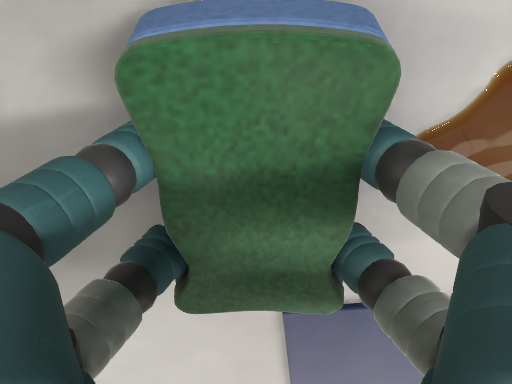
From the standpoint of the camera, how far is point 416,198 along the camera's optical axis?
0.289ft

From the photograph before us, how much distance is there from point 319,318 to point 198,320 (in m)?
0.064

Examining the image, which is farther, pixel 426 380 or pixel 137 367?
pixel 137 367

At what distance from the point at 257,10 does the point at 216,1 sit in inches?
0.55

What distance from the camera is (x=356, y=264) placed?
0.121 meters

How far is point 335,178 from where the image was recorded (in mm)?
106

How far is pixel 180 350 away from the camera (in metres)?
0.243

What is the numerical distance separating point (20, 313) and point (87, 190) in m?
0.037

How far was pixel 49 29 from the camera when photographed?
5.09 inches

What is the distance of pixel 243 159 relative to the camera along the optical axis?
105 mm

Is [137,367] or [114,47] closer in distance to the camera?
[114,47]

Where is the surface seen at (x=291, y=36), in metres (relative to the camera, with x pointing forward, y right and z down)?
(0.086, 0.007, -0.032)

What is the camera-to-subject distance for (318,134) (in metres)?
0.099

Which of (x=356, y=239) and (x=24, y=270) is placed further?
(x=356, y=239)

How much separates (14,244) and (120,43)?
0.279 feet

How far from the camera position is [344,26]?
0.306 feet

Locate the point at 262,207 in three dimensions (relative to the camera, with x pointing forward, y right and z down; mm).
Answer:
(115, 2, 4)

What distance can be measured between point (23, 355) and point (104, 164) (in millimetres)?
53

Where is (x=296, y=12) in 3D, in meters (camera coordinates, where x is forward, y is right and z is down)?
(0.097, 0.009, -0.042)

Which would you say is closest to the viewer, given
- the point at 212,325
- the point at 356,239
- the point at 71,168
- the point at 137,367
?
the point at 71,168

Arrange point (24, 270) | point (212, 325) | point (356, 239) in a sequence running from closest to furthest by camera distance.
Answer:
point (24, 270), point (356, 239), point (212, 325)

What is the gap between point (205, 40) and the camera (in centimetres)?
8.6

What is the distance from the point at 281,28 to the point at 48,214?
5.9 cm
